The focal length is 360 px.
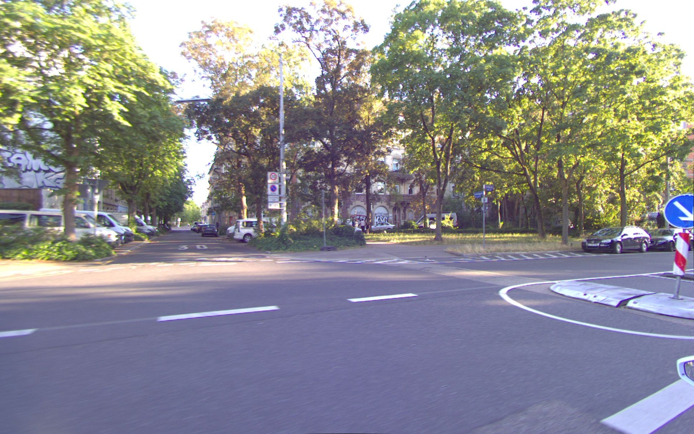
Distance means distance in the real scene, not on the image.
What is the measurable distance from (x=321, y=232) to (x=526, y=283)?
14752 mm

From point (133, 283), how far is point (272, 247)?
376 inches

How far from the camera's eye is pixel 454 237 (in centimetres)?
2613

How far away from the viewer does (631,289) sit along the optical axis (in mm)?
8282

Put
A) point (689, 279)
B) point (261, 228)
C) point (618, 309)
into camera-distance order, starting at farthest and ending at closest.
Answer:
point (261, 228), point (689, 279), point (618, 309)

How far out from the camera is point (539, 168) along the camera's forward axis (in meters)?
31.4

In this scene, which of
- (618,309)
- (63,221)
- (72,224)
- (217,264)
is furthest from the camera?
(63,221)

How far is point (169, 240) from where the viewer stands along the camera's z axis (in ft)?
103

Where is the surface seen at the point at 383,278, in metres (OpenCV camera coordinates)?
(0.89, 1.51, 9.48)

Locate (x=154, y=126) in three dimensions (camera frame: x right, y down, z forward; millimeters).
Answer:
(-8439, -3859, 15382)

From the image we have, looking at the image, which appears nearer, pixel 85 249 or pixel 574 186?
pixel 85 249

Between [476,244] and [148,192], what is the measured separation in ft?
107

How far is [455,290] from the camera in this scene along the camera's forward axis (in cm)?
774

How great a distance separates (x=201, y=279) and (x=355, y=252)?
29.8 ft

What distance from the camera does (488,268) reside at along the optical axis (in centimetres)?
1184

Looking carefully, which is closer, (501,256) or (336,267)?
(336,267)

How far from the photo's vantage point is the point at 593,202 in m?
32.0

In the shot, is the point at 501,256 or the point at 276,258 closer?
the point at 276,258

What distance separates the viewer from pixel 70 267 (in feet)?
41.8

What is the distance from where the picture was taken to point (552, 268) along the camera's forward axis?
39.0 ft

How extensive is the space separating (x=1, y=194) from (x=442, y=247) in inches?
1399

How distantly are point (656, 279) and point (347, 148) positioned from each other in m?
15.3

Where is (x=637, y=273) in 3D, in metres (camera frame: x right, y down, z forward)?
(8.66, 1.56, 10.69)
